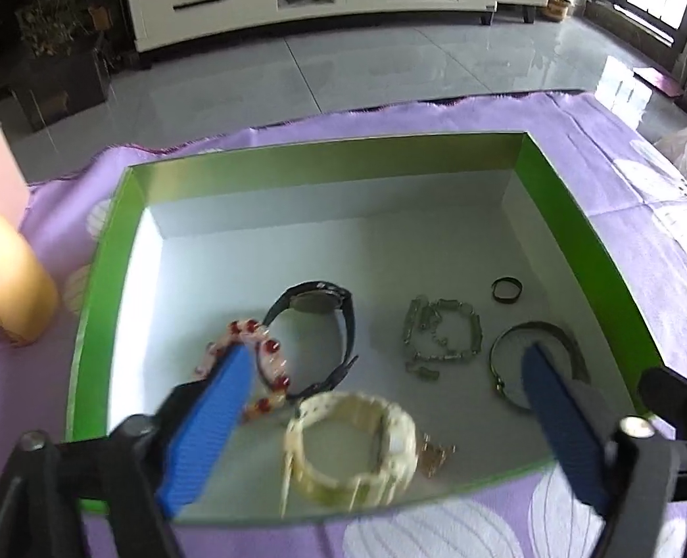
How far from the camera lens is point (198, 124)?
1.13 m

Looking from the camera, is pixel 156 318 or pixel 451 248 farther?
pixel 451 248

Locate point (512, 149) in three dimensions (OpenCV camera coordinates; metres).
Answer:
(0.118, -0.090, 0.256)

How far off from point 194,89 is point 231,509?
1.41 m

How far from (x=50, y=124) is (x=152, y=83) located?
1.520 feet

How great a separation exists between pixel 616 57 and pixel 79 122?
2.61m

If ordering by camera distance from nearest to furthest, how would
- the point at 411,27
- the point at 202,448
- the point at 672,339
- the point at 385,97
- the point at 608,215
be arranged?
the point at 202,448 < the point at 672,339 < the point at 608,215 < the point at 385,97 < the point at 411,27

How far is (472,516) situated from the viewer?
18.1cm

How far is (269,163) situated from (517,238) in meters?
0.19

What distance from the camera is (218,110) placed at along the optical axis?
117.1 centimetres

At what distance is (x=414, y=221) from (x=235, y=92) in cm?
118.7

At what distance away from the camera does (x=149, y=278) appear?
0.840 ft

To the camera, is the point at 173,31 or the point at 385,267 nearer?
the point at 385,267

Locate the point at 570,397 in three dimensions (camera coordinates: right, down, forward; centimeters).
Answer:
(5.0, 2.8, 7.8)

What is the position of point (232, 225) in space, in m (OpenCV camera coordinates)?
(-0.081, -0.038, 0.285)

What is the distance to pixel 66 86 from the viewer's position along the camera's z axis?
111.4 cm

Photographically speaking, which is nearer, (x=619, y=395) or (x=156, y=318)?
(x=619, y=395)

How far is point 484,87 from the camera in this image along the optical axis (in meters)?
1.26

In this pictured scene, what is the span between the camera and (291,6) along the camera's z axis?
1.36 meters

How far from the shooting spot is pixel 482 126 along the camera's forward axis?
37.4 cm

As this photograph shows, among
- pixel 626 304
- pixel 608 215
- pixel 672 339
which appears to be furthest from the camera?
pixel 608 215

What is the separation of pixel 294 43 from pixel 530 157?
1541mm

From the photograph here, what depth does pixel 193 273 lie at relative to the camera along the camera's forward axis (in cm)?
27.0
